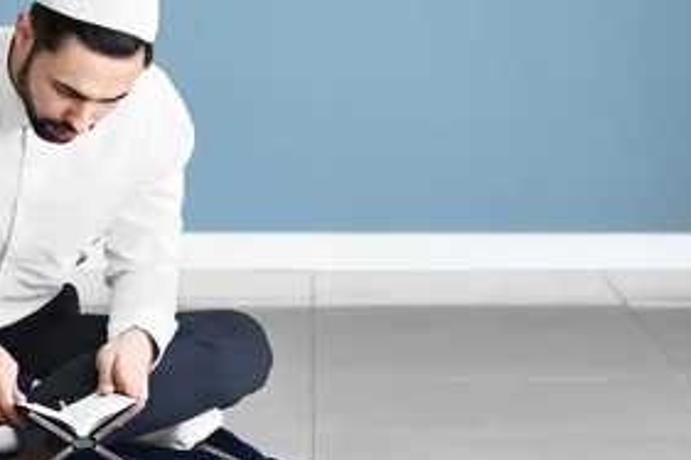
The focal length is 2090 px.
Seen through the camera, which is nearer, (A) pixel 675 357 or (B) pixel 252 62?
(A) pixel 675 357

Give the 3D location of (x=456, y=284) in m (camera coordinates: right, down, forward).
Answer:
(0.28, 0.14, 5.33)

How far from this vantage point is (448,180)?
5546mm

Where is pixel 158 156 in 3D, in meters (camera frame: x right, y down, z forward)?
(-0.30, -0.12, 3.35)

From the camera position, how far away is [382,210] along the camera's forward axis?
555 cm

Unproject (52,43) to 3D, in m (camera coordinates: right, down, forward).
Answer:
(-0.42, -0.27, 2.96)

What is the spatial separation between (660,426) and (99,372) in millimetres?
1074

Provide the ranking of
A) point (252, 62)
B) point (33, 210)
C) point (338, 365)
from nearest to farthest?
point (33, 210)
point (338, 365)
point (252, 62)

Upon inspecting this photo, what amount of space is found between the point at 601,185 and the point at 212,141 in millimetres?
1039

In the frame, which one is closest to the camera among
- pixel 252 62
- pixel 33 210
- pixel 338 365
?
pixel 33 210

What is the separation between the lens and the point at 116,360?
3.08 metres

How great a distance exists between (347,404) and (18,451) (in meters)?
0.74

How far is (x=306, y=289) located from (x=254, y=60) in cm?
66

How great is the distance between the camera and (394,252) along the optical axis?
5.55 metres

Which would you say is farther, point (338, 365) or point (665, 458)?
point (338, 365)

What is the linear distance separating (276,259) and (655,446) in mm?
2192

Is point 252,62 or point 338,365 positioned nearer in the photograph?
point 338,365

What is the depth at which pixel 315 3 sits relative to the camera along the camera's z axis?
5498 millimetres

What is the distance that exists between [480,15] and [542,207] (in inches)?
21.1

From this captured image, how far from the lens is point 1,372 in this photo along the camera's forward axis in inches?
117

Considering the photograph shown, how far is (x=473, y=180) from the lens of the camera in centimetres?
555

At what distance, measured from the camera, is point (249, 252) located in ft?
18.2

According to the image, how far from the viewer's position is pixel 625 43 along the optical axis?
5.52 meters
